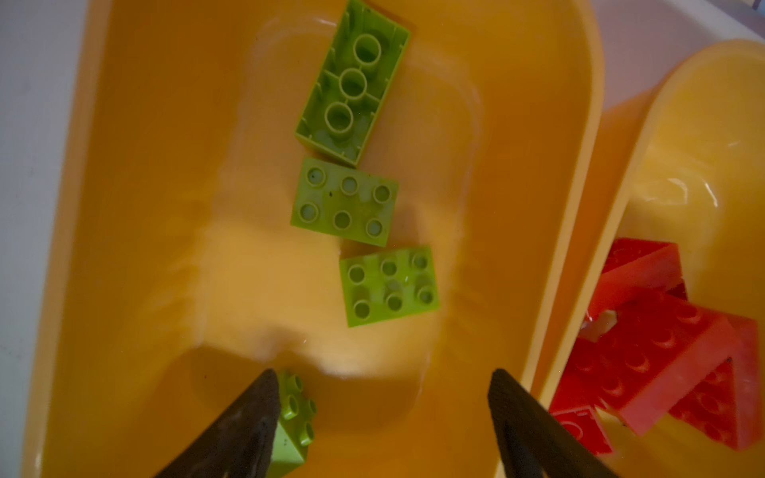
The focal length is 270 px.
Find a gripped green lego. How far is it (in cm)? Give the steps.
Location: (370, 40)
Edges: (321, 69), (385, 95)
Size in pixels = √((385 − 321)² + (95 − 69)²) = 69 px
Physical size ≈ 3.1 cm
Distance from the camera = focal length × physical size / size in pixels = 270 × 3.1 / 69 = 12.1 cm
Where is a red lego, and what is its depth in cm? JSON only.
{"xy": [667, 341], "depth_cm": 12.7}
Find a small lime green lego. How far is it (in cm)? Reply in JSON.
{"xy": [293, 437], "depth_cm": 12.6}
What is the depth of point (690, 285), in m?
0.190
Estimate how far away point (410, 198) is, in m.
0.154
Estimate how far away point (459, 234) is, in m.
0.157
